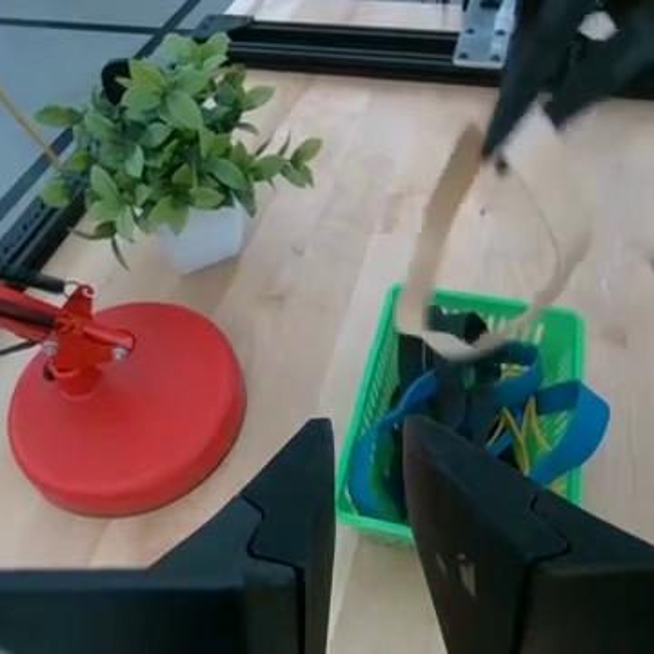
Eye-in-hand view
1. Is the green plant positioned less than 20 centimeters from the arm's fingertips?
Nope.
